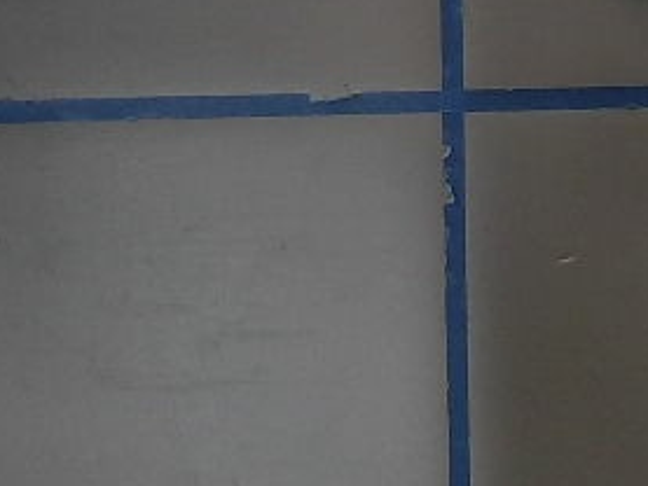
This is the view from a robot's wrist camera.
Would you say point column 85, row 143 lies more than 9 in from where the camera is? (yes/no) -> yes
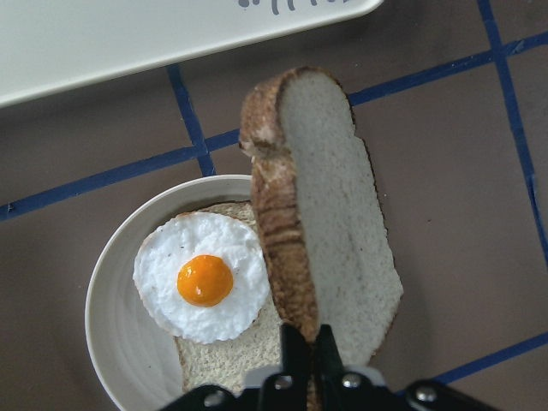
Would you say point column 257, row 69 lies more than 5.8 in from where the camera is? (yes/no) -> yes
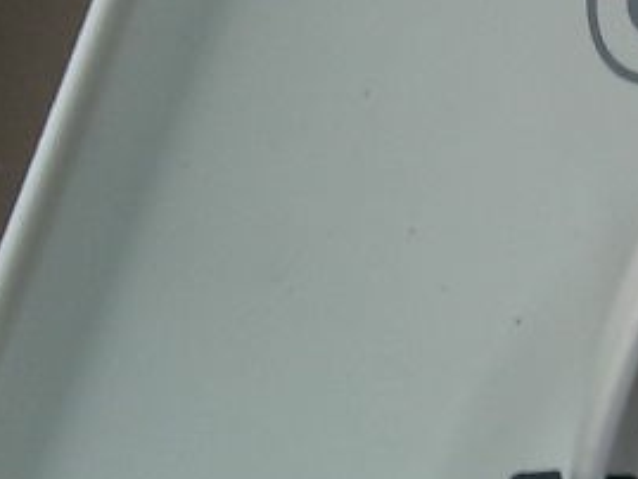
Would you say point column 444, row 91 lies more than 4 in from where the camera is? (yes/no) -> yes
